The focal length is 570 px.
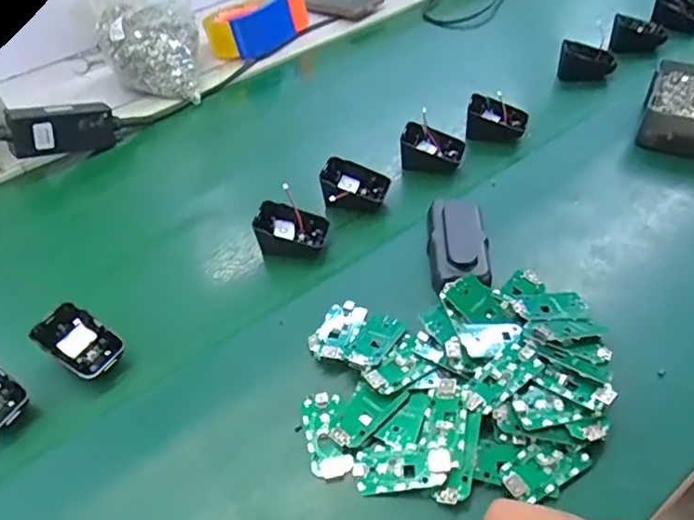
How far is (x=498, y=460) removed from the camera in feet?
1.281

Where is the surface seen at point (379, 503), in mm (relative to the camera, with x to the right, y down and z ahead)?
(22, 161, 379)

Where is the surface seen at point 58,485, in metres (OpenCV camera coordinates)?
(-0.216, 0.169, 0.428)

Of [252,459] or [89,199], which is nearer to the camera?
[252,459]

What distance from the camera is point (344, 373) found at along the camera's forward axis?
44.8 cm

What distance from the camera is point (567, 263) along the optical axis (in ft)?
1.687

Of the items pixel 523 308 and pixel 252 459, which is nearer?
pixel 252 459

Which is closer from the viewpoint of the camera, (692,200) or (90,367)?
(90,367)

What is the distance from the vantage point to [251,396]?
445 mm

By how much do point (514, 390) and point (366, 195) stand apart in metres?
0.259

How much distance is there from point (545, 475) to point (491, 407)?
54 mm

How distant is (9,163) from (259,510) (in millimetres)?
552

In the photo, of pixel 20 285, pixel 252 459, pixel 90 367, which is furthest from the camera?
pixel 20 285

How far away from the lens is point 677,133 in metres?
0.605

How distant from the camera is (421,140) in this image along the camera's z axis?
636 mm

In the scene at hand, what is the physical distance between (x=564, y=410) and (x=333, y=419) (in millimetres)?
163

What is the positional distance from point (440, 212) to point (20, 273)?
0.491m

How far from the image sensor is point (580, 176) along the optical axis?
0.596 metres

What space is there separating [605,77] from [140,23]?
2.012 ft

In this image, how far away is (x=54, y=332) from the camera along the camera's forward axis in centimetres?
46.6

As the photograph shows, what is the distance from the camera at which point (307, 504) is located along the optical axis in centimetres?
38.5

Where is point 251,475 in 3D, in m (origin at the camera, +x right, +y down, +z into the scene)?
(-0.067, 0.151, 0.400)

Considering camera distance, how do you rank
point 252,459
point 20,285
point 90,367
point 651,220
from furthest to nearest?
point 20,285, point 651,220, point 90,367, point 252,459
